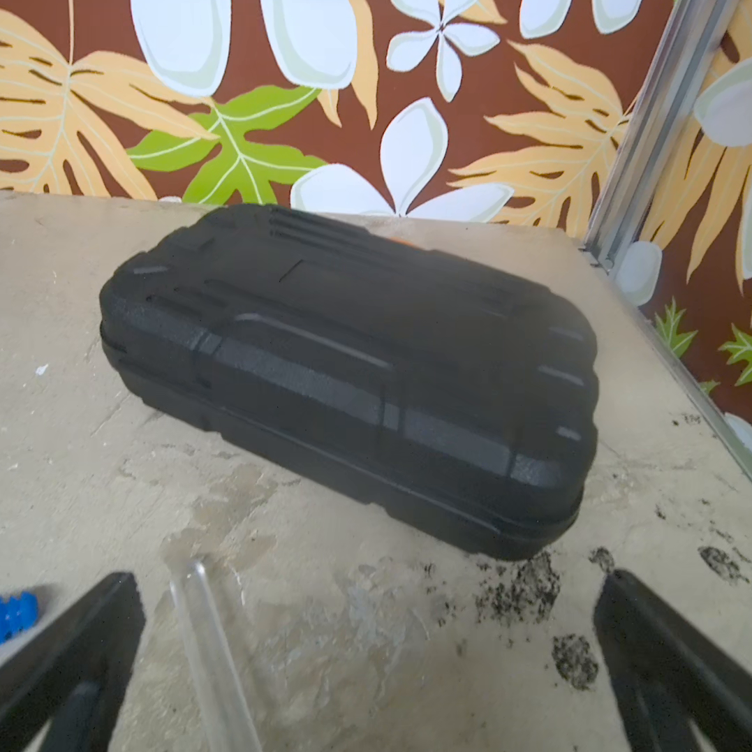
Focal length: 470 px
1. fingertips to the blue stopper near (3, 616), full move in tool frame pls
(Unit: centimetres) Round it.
13 cm to the left, 8 cm down, 5 cm forward
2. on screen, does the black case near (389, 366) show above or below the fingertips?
above
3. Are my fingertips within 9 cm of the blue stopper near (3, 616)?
no
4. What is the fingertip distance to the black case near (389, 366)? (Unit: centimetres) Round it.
12 cm
